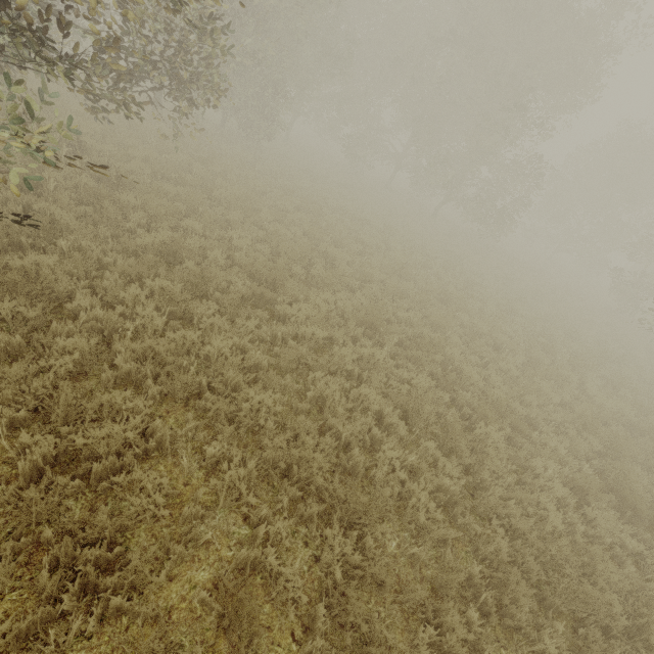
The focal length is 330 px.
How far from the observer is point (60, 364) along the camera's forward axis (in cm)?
402

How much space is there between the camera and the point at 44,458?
3.34 m

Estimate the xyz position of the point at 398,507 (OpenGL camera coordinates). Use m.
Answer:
(1.02, -2.59, -4.69)

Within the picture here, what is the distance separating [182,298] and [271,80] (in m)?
16.5

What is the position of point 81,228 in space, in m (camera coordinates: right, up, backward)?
(-5.25, 2.11, -6.99)

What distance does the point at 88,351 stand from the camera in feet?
15.6

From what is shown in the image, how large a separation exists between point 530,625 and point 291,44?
24080 millimetres

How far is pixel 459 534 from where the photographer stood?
4348 mm

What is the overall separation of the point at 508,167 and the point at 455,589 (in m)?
25.9

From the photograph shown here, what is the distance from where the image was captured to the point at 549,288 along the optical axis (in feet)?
66.1

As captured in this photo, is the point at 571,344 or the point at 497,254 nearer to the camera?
the point at 571,344

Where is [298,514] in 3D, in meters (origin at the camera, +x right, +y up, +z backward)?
(-0.33, -2.22, -3.87)

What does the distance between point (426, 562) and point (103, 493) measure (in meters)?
3.92

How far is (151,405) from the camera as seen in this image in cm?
428

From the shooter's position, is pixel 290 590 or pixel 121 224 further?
pixel 121 224

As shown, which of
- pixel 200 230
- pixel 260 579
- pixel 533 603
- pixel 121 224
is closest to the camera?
pixel 260 579

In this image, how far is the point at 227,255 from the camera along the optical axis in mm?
8398

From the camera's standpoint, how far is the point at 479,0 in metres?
18.3

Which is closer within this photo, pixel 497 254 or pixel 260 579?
pixel 260 579

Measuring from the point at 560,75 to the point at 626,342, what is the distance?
15.1 metres

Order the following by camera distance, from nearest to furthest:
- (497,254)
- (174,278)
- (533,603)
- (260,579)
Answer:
(260,579) → (533,603) → (174,278) → (497,254)

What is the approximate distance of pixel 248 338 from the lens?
5.91m
